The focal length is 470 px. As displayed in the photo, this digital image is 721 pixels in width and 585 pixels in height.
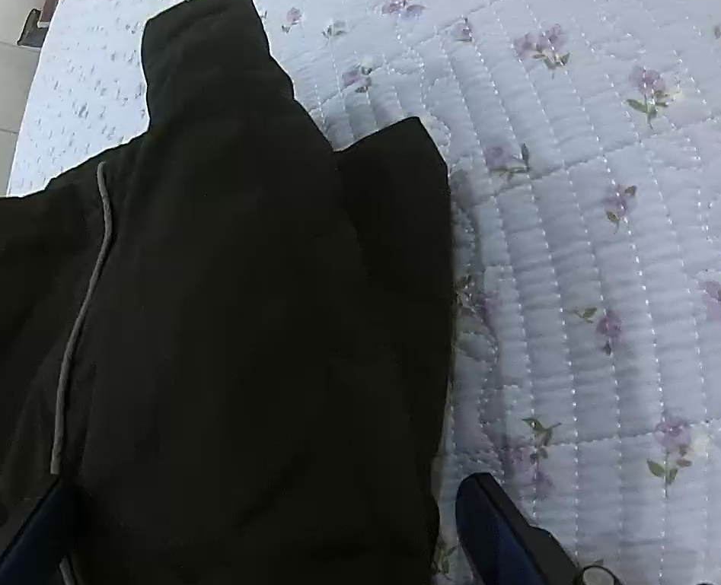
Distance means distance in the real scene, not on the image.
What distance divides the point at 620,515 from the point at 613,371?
36 mm

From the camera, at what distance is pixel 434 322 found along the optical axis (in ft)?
0.427

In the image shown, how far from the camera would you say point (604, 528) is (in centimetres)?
9.8

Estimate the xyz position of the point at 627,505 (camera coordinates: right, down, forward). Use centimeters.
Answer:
(7.1, 4.9, 9.5)

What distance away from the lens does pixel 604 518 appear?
98 millimetres

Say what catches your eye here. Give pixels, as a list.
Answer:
- quilt (649, 211)

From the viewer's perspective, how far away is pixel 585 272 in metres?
0.113

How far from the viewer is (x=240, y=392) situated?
97 millimetres

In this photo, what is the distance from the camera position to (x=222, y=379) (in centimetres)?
9.8

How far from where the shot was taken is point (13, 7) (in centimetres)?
127.6

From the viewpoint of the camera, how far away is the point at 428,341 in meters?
0.129

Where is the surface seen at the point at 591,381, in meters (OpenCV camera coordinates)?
(0.060, 0.020, 0.108)
